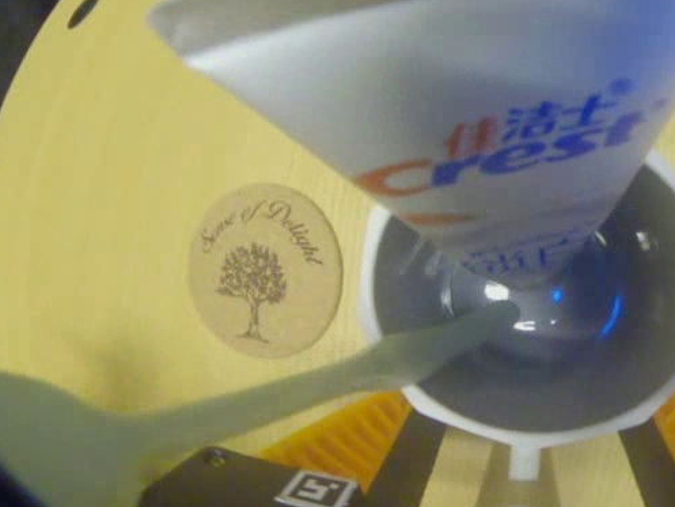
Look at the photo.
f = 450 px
Question: I'd like to know the distance between the spot at (556,326) and the spot at (596,450).
1. 48 millimetres
2. 70 millimetres
Answer: 2

Question: Out of the spot at (163,159) and the spot at (321,450), which one is the farther away?
1. the spot at (163,159)
2. the spot at (321,450)
Answer: 1

Question: is the spot at (258,261) nearer to camera compared to the spot at (596,450)
1. No
2. Yes
Answer: 1

Question: How far into the scene is the spot at (279,148), counting from the camera?
1. 217 millimetres
2. 738 millimetres
3. 400 millimetres
4. 1361 millimetres
Answer: 1

Question: Determine the distance from the spot at (258,261) to the spot at (279,148).
1. 289 millimetres
2. 63 millimetres
3. 135 millimetres
4. 29 millimetres
Answer: 2

Question: The spot at (556,326) and the spot at (386,417): which of them is farther from the lens?
1. the spot at (386,417)
2. the spot at (556,326)
Answer: 2

Question: How long would a straight line from the spot at (386,417) to the spot at (163,159) be?
1. 367 millimetres
2. 212 millimetres
3. 122 millimetres
Answer: 2

